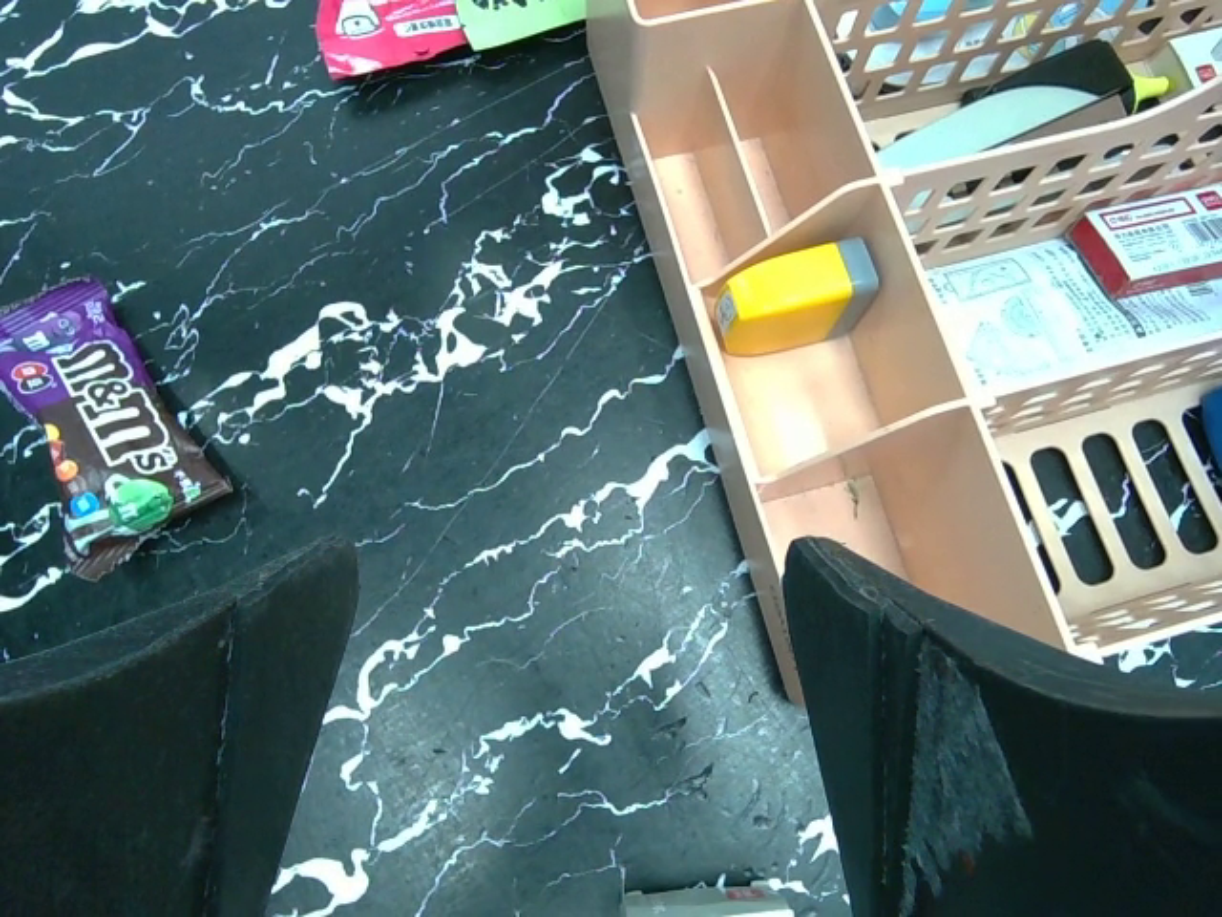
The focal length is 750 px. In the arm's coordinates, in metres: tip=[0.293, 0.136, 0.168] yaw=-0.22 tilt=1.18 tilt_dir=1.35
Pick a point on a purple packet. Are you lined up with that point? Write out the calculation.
Purple packet: pixel (105, 430)
Where the gripper would land if lowered vertically: (582, 622)
Gap right in the picture ≈ -0.180 m
Gap up in the picture ≈ 0.069 m
Picture right, in the arm's axes = (cos(yaw), sin(yaw)) = (cos(-0.22), sin(-0.22)) = (0.976, -0.218)
Picture up, in the arm's axes = (-sin(yaw), cos(yaw)) = (0.218, 0.976)
Move = gap right × picture right + gap up × picture up = -0.180 × (0.976, -0.218) + 0.069 × (0.218, 0.976) = (-0.161, 0.107) m
New position = tip + move = (0.293, 0.136) + (-0.161, 0.107) = (0.132, 0.243) m
Length of the move = √((-0.161)² + 0.107²) = 0.193 m
Lined up (within 0.02 m)? 0.193 ≥ 0.02, so no
